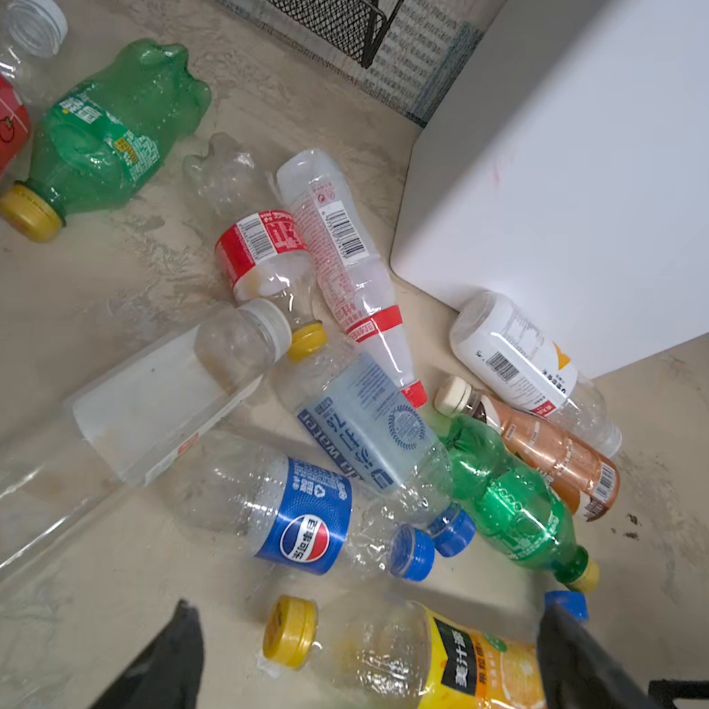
Can I get the width of the yellow cap near <289, 631> in centimeters? Tell me briefly.
Answer: The real width of the yellow cap near <289, 631> is roughly 2.7 cm.
